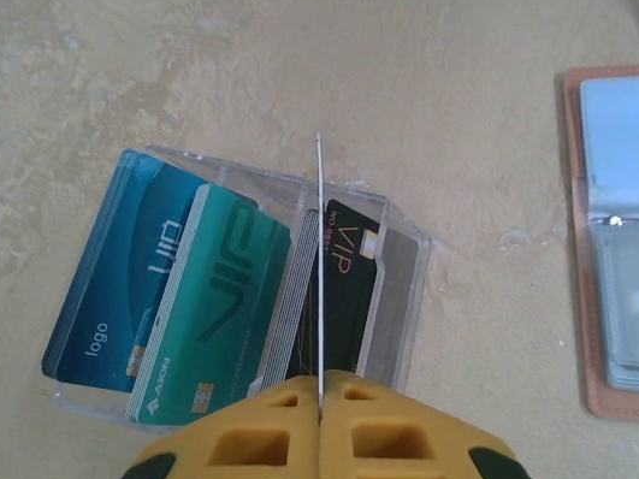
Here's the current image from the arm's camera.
From the camera's point of view, how much farther is pixel column 96, row 149 than pixel column 597, row 344 (inches)? Number only. 3.1
Give me the depth of pixel column 556, row 6. (in inches) Number only. 9.6
What's the additional depth of pixel column 93, row 90 compared with pixel column 502, row 423 (inches)? Number only. 3.5
How much distance lies between pixel column 556, row 6 and pixel column 592, row 57, point to point (inches)? Number only. 1.4
